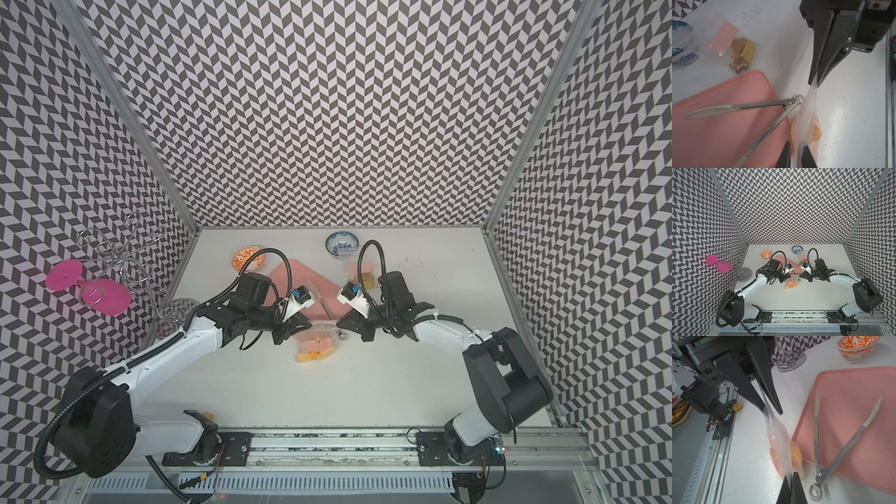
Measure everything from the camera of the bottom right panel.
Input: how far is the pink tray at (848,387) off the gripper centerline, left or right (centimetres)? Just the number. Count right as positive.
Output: +18.9
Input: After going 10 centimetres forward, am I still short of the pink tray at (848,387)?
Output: yep
